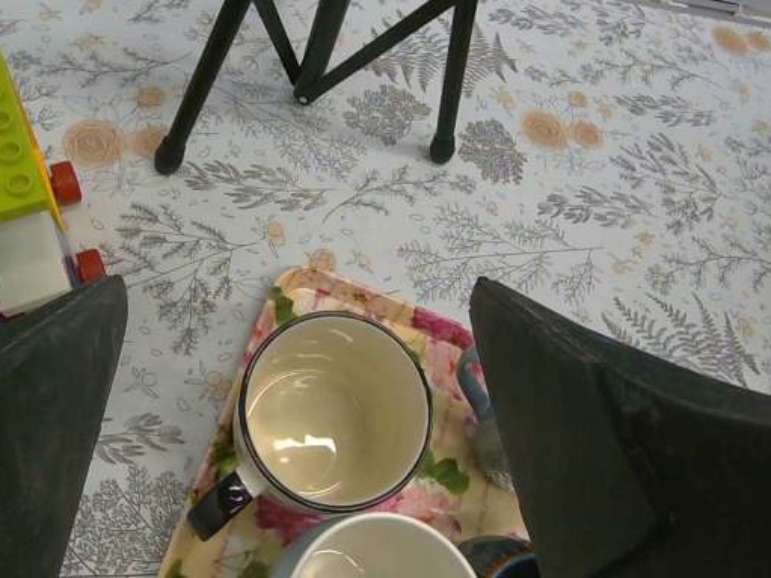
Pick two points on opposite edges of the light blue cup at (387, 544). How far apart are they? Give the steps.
Real size ≈ 6.5 cm
Edge pixels: (290, 544), (453, 544)
Size in the image = 453 - 290 = 163 px
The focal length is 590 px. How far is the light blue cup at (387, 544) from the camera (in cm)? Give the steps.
Depth = focal length × real size / size in the image = 590 × 6.5 / 163 = 23.5 cm
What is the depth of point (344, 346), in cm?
30.9
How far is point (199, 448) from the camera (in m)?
0.330
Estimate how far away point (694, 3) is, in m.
0.650
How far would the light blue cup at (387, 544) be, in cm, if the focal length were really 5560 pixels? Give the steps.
Depth = focal length × real size / size in the image = 5560 × 6.5 / 163 = 221.7 cm
